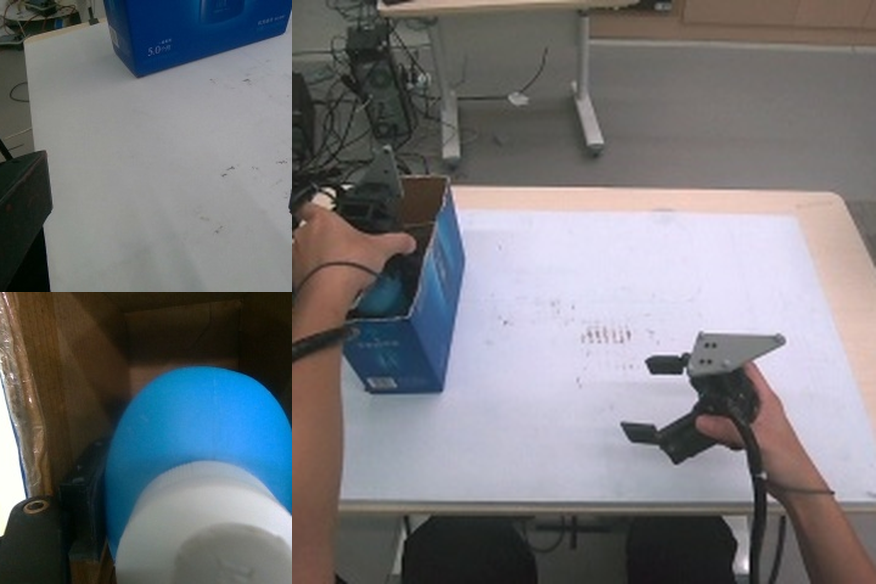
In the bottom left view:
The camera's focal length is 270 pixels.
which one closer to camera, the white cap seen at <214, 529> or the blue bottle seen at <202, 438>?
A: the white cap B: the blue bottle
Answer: A
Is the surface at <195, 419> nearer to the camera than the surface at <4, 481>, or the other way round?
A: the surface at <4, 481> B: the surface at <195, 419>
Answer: B
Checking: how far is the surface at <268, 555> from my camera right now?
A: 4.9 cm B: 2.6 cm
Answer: A
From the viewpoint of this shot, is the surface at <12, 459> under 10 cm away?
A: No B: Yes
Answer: A
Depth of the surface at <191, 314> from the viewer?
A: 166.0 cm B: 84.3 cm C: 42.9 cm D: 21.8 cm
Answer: D
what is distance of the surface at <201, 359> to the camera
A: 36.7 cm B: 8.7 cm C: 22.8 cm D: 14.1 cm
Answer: C
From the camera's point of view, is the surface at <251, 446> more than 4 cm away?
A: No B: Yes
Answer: B
